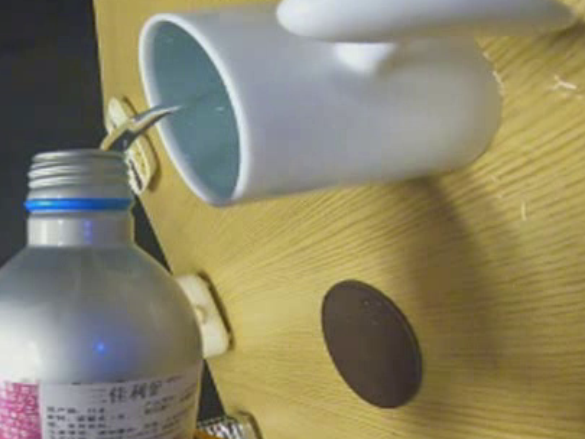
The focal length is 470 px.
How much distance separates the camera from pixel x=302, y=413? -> It's 335 mm away.
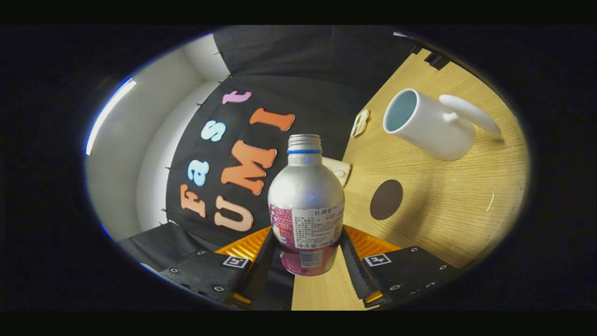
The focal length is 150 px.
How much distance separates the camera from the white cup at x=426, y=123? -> It's 86 mm away.
